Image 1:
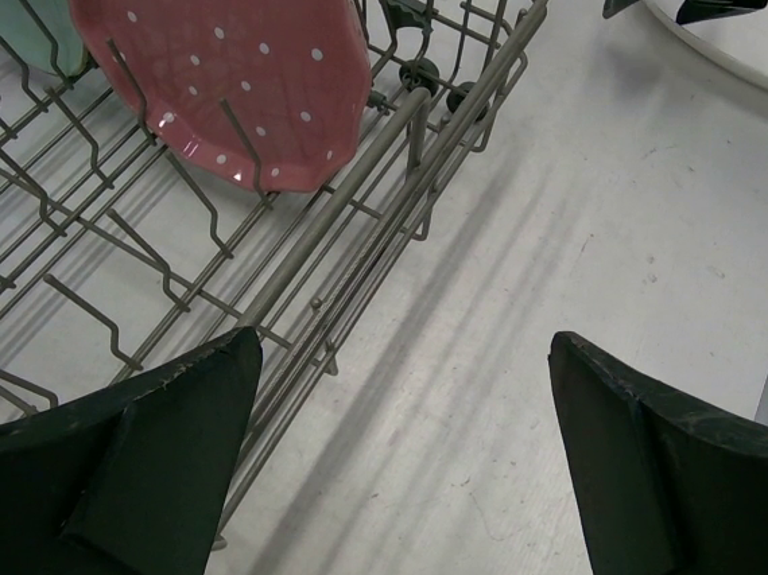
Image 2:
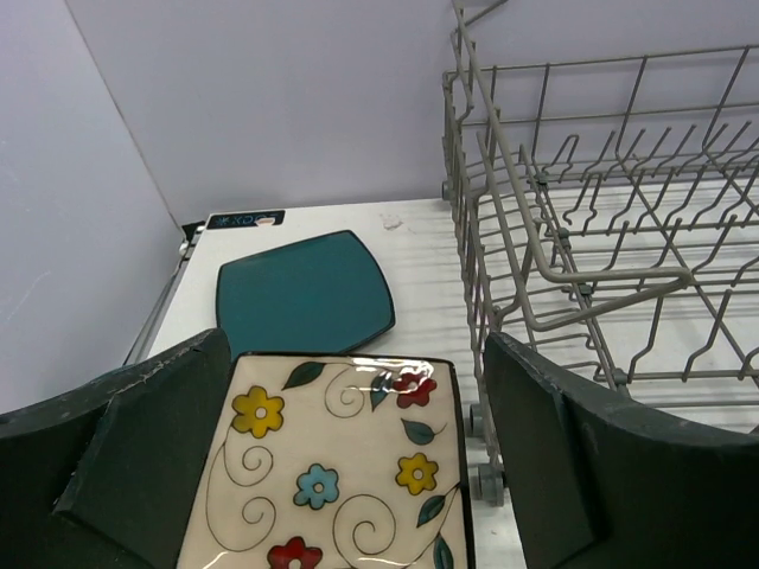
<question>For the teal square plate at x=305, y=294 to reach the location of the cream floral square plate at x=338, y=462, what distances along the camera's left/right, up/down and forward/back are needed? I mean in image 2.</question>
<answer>46 mm right, 135 mm down, 139 mm back</answer>
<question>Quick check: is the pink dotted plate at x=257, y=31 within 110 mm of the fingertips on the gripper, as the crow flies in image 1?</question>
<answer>no</answer>
